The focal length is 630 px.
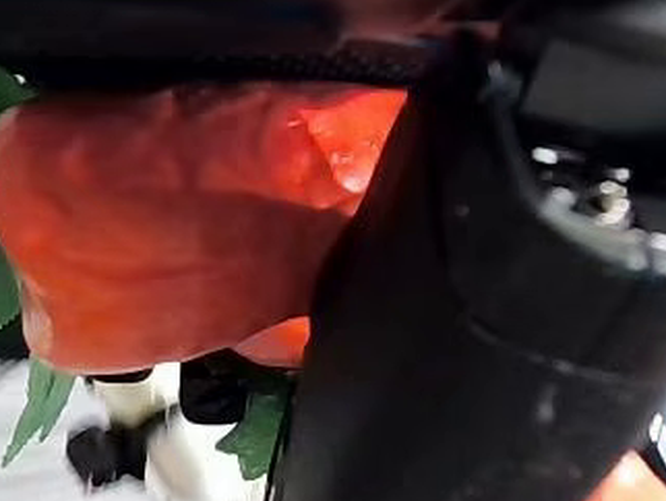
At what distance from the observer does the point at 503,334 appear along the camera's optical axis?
6.2 cm

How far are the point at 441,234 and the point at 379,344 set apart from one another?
0.015 metres

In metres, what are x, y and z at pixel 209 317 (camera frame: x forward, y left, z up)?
(0.078, 0.016, -0.009)

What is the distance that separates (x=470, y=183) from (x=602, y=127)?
0.013m

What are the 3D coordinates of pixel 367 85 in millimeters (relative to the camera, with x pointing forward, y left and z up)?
(77, -4, 20)

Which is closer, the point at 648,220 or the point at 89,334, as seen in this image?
the point at 648,220

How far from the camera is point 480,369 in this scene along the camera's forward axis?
0.064m

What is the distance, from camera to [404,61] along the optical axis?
0.237 ft

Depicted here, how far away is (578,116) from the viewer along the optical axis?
60mm

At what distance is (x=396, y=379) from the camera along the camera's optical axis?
69mm

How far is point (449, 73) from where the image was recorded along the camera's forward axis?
6.4 centimetres

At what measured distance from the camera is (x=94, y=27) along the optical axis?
61 millimetres

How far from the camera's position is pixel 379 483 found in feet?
0.251

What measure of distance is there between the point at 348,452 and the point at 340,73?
46 millimetres

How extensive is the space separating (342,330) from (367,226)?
1.3 cm

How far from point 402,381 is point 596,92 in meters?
0.034

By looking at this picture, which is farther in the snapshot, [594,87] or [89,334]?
[89,334]

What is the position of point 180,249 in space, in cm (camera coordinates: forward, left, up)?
(7.4, 1.8, 0.0)

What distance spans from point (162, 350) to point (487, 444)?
0.041 m

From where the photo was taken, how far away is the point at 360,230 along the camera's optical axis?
0.072 meters
